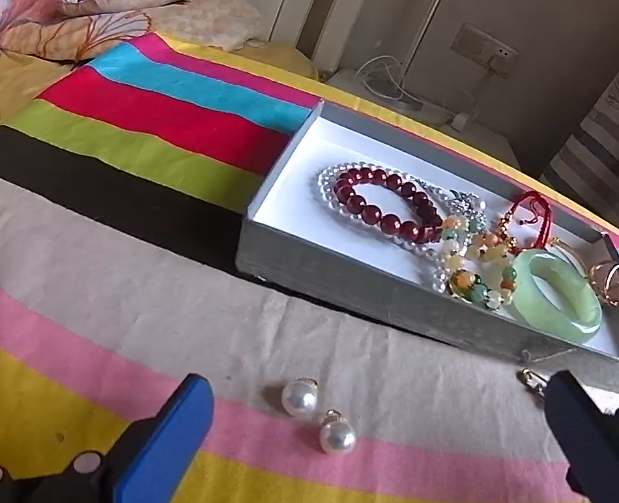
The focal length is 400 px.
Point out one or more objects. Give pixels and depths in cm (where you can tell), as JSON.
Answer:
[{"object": "red bead bracelet", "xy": [391, 221]}, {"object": "jade bangle", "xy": [576, 318]}, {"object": "grey tray", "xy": [381, 292], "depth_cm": 18.0}]

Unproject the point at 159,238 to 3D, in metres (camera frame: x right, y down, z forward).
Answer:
(-0.077, -0.007, 0.195)

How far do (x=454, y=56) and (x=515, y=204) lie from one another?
0.82 meters

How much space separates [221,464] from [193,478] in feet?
0.04

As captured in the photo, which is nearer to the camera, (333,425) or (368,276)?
(333,425)

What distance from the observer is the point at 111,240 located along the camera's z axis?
0.605 feet

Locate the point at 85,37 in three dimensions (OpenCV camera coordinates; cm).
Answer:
(-48.8, -43.8, 65.6)

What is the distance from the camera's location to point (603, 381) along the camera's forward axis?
0.629 ft

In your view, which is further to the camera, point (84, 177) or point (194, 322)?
point (84, 177)

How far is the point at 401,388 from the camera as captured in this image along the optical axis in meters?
0.17

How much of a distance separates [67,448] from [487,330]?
0.629ft

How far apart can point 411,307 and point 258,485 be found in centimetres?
10.6

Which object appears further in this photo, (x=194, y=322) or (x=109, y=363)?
(x=194, y=322)

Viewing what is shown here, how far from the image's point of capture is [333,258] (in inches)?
6.84

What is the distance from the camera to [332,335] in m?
0.18

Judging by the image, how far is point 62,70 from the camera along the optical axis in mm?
656

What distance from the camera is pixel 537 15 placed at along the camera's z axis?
0.80m

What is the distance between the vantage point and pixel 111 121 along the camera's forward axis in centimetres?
25.9
